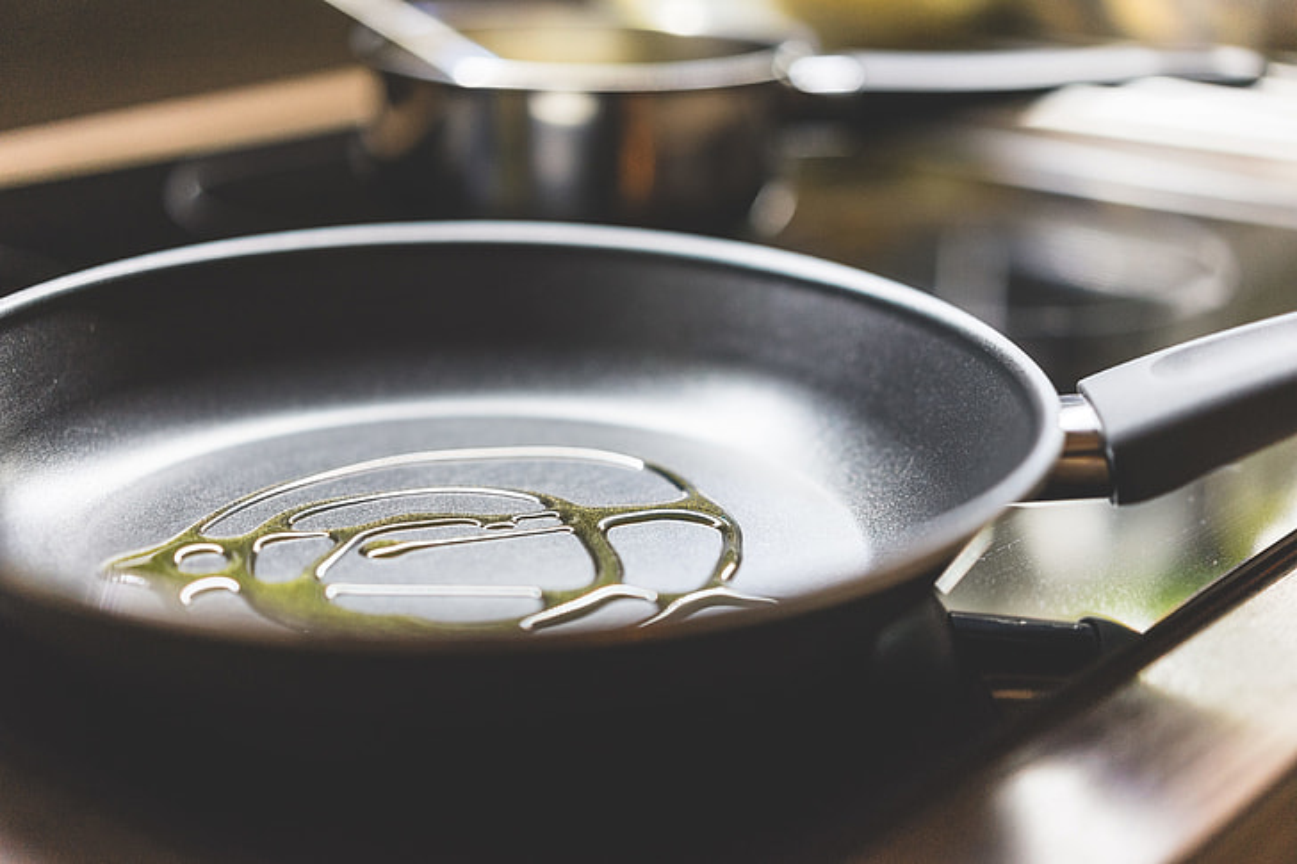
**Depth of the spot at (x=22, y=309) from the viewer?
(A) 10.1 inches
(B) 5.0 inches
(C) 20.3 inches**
(C) 20.3 inches

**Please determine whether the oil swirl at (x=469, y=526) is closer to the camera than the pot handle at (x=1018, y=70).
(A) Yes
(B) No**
(A) Yes

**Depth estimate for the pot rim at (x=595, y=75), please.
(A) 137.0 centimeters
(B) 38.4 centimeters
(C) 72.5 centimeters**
(C) 72.5 centimeters

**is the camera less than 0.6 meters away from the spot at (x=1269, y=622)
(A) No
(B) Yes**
(B) Yes

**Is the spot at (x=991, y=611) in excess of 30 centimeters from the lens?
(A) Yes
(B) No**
(A) Yes

